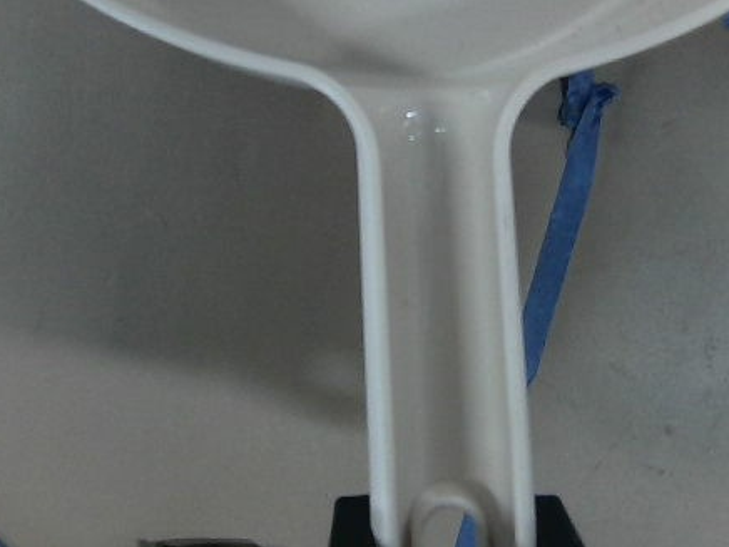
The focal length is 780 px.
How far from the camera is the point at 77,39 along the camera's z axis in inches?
9.21

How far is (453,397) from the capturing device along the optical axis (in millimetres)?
153

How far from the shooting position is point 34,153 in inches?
9.40

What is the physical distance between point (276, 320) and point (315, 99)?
7.0cm

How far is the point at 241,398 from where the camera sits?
252 millimetres

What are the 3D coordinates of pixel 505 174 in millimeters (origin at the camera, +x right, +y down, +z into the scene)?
(28, -20, 154)

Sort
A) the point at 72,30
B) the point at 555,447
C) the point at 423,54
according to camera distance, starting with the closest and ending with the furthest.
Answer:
the point at 423,54 < the point at 72,30 < the point at 555,447

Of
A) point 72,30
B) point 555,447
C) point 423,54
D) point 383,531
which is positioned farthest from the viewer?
point 555,447

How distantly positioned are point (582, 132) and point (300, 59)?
0.092m

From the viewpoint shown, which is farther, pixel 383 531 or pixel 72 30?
pixel 72 30

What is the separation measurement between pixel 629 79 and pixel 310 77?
12.5 centimetres

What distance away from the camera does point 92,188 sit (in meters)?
0.241

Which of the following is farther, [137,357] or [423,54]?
[137,357]

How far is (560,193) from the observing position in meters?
0.243

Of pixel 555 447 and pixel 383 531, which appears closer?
pixel 383 531

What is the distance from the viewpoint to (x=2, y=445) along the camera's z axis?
25.3 centimetres

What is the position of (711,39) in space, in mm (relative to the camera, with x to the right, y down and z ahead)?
(107, -72, 236)

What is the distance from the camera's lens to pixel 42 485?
255mm

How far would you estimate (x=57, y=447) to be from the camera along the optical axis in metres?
0.253

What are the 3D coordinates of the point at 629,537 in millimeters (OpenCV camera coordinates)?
(90, 90, 261)

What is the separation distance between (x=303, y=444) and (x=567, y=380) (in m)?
0.089

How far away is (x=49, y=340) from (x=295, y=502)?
9.4cm

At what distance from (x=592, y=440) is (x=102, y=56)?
0.197 meters
